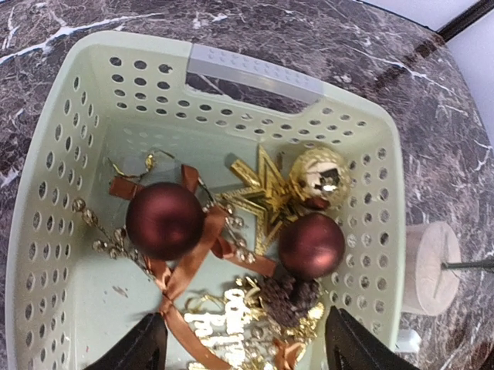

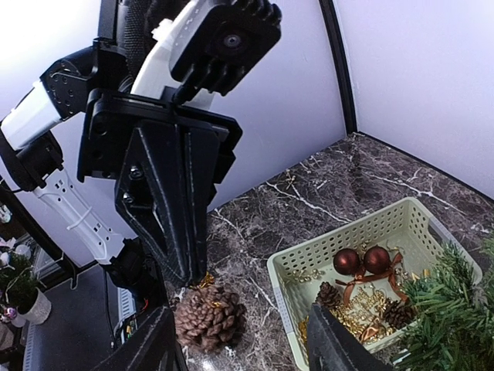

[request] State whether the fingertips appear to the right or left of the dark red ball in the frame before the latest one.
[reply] right
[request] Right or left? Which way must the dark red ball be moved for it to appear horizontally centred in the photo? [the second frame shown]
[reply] left
